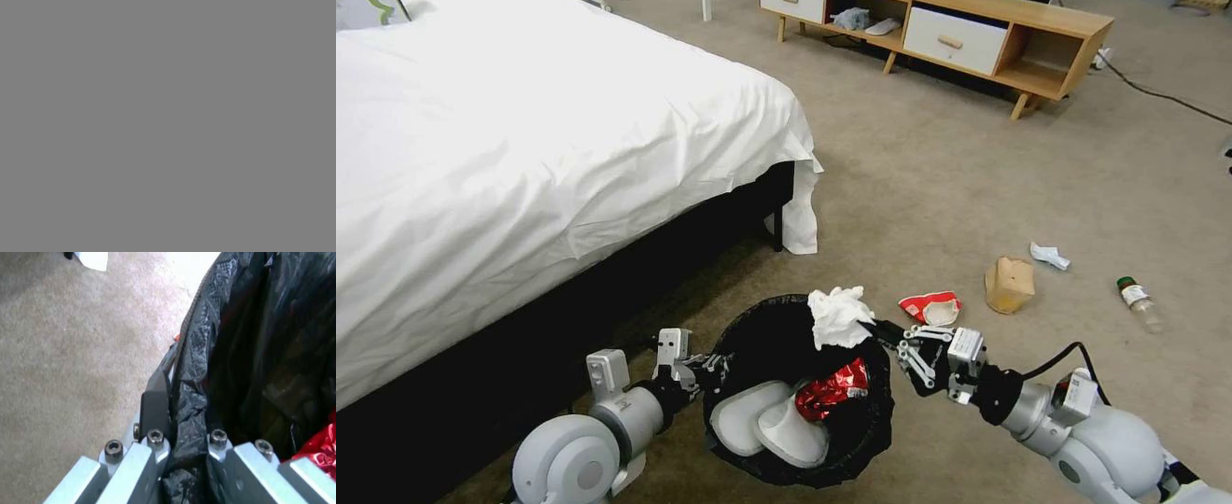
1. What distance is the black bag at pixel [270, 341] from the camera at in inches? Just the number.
7.6
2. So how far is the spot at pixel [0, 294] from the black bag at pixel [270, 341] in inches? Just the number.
23.5
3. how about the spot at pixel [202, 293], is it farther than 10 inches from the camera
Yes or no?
No
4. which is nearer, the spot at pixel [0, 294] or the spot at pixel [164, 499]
spot at pixel [164, 499]
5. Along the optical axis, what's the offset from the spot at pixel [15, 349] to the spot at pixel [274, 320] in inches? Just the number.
-10.6
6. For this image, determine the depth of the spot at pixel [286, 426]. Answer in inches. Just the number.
9.0
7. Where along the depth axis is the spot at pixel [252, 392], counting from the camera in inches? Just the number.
8.5
